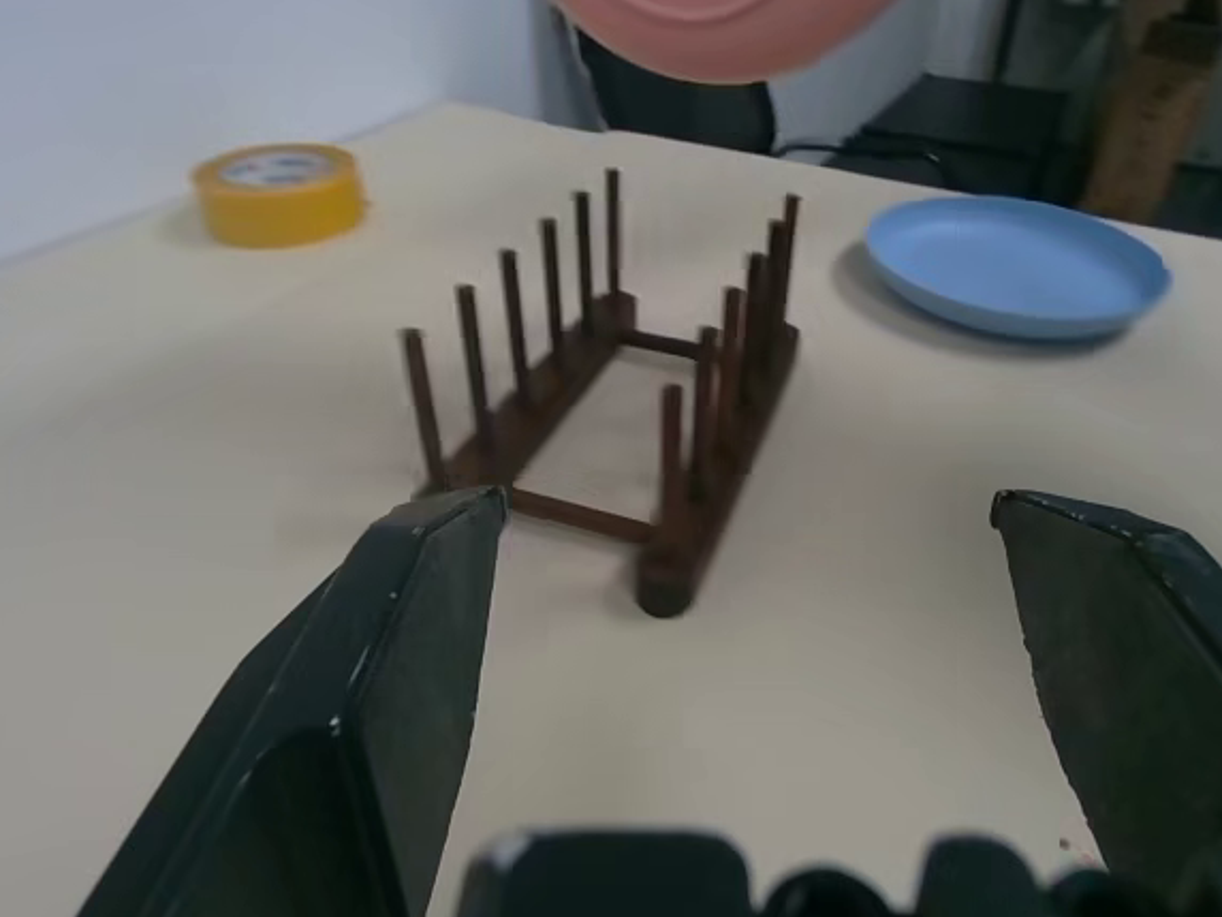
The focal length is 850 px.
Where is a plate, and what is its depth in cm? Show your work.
Position in the image: (1009, 268)
Edge pixels: (869, 247), (1167, 289)
Size in the image = sqrt((1167 - 869)^2 + (289 - 247)^2) = 301 px
True size: about 17.5 cm
Depth = focal length * true size / size in the image = 850 * 17.5 / 301 = 49.4 cm
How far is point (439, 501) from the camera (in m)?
0.091
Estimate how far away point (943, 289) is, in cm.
51.2
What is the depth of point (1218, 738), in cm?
6.4
